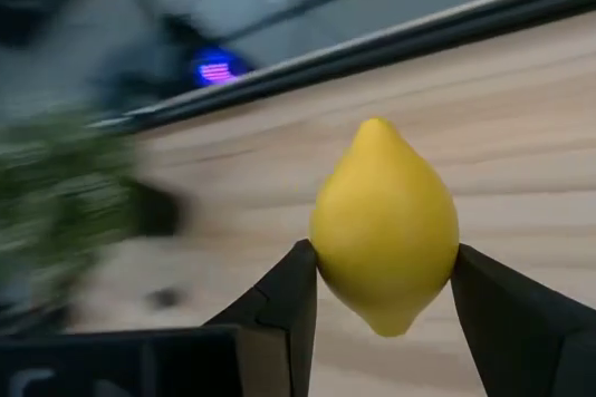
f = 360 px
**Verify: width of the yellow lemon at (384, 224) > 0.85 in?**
Yep.

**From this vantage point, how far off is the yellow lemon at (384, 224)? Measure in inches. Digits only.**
4

